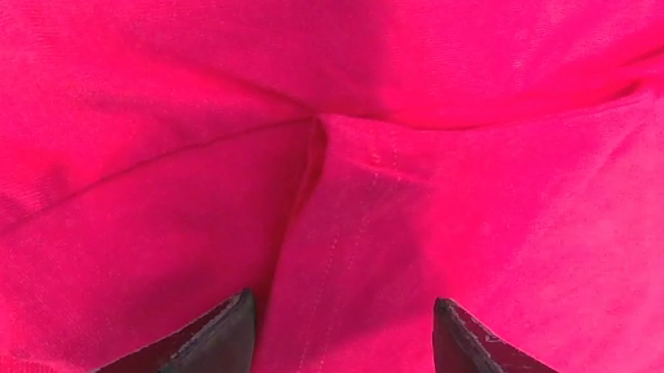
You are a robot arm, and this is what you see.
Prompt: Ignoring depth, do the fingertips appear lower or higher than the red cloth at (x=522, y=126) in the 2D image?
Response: lower

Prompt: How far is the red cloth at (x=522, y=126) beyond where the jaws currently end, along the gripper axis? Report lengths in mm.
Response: about 50 mm

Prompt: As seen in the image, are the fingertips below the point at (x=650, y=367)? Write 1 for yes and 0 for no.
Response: 0

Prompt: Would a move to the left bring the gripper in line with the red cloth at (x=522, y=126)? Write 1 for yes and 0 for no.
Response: 0

